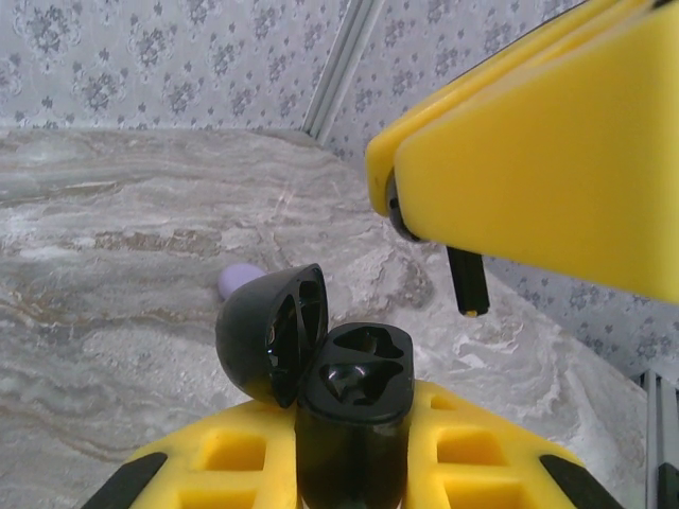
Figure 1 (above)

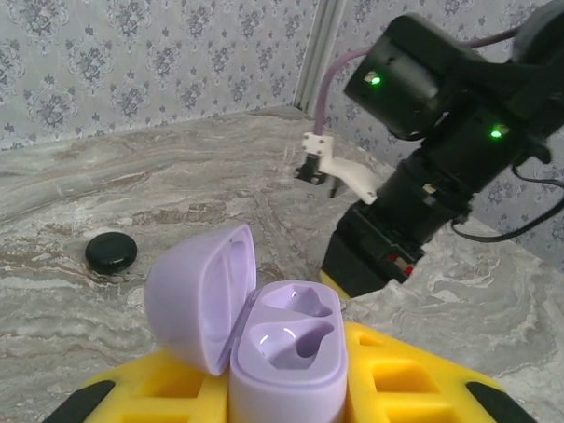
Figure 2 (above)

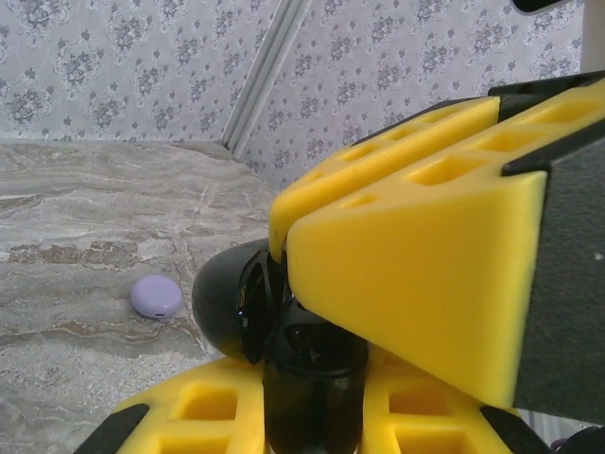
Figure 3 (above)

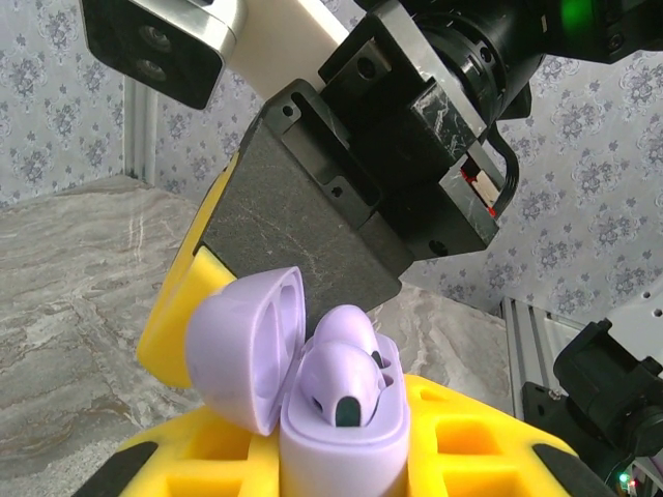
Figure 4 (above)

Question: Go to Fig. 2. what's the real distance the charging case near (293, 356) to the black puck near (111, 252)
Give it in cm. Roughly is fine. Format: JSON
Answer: {"value_cm": 34}

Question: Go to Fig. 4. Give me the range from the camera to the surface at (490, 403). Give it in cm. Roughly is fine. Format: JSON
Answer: {"value_cm": 45}

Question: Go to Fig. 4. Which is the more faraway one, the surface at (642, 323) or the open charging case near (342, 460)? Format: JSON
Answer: {"value": "surface at (642, 323)"}

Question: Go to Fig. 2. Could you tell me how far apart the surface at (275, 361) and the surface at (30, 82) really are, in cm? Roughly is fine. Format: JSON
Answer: {"value_cm": 57}

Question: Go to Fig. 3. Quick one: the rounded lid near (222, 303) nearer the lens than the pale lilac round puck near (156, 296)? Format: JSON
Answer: {"value": true}

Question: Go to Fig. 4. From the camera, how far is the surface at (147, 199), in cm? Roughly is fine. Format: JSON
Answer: {"value_cm": 68}

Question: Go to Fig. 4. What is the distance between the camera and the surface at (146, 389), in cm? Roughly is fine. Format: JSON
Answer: {"value_cm": 36}

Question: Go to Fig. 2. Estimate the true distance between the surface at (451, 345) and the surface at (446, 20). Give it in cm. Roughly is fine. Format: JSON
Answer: {"value_cm": 55}

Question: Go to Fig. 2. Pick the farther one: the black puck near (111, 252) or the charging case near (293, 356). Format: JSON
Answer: {"value": "black puck"}

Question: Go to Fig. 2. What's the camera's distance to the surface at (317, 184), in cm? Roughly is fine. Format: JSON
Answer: {"value_cm": 31}

